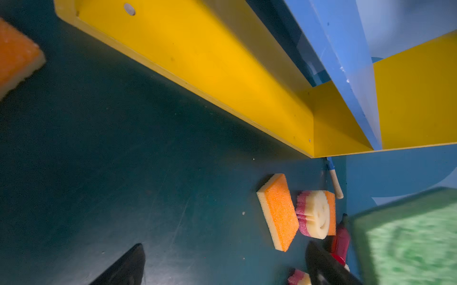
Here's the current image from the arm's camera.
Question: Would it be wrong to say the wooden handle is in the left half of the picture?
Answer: yes

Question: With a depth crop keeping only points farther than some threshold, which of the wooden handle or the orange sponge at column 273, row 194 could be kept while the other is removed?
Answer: the wooden handle

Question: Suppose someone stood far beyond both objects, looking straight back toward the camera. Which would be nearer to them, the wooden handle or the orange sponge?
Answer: the wooden handle

